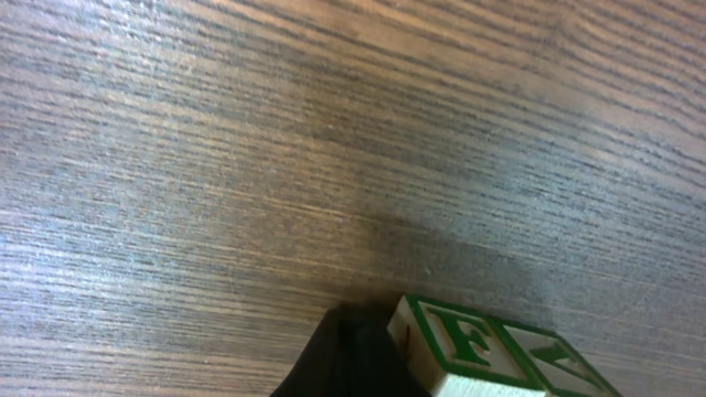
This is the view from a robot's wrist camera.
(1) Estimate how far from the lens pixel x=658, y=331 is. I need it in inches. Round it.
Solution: 5 in.
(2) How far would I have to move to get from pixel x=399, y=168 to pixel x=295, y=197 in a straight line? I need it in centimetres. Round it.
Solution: Somewhere around 3 cm.
